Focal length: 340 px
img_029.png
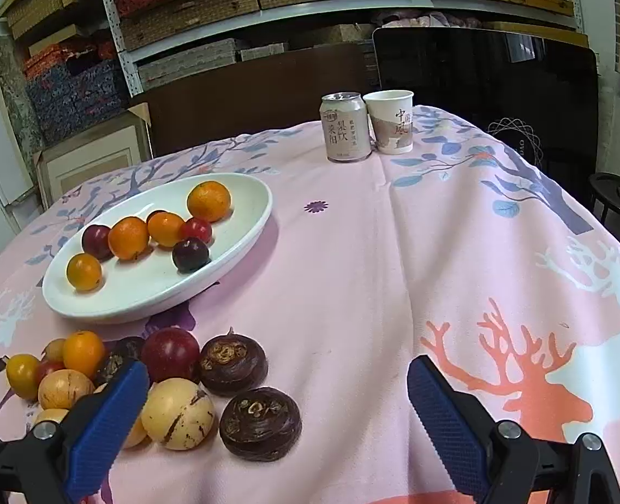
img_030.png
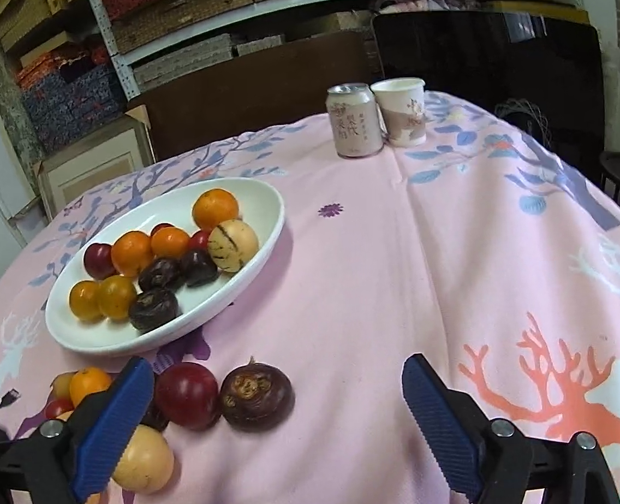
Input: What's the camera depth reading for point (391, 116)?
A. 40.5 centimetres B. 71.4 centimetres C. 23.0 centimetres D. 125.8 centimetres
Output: A
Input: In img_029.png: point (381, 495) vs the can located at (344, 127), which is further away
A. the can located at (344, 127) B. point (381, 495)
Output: A
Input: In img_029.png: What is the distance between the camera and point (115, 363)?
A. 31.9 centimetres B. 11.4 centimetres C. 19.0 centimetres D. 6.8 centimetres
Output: C
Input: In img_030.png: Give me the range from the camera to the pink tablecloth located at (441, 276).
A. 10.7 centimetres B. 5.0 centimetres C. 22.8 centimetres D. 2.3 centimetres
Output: C
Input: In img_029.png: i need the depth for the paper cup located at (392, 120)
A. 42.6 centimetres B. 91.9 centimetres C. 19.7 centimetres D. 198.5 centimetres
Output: A
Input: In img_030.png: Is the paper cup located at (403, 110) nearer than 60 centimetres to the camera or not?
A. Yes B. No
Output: A
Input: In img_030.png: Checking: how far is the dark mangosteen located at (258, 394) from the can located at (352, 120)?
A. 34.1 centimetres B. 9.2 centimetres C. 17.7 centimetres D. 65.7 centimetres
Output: A
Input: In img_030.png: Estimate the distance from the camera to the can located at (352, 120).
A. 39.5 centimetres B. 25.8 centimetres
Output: A
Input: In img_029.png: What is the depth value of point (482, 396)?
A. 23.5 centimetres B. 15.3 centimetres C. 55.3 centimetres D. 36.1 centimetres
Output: B
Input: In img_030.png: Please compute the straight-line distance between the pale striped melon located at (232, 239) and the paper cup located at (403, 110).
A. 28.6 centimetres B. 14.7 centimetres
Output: A
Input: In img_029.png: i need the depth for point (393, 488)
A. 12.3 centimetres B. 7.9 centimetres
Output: A
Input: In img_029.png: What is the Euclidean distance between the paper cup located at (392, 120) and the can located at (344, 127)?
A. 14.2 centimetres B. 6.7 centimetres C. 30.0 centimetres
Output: B
